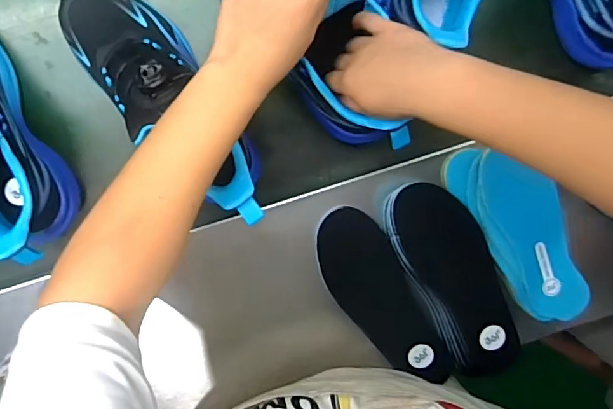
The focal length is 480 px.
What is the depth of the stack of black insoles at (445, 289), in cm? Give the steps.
Edge pixels: (409, 183), (502, 369)
True size ≈ 21.6 cm
Size in pixels = sqrt((502 - 409)^2 + (369 - 183)^2) = 208 px
Depth = focal length * true size / size in pixels = 480 * 21.6 / 208 = 49.8 cm
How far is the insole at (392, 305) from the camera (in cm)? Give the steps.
Edge pixels: (343, 206), (436, 383)
True size ≈ 21.0 cm
Size in pixels = sqrt((436 - 343)^2 + (383 - 206)^2) = 200 px
Depth = focal length * true size / size in pixels = 480 * 21.0 / 200 = 50.4 cm
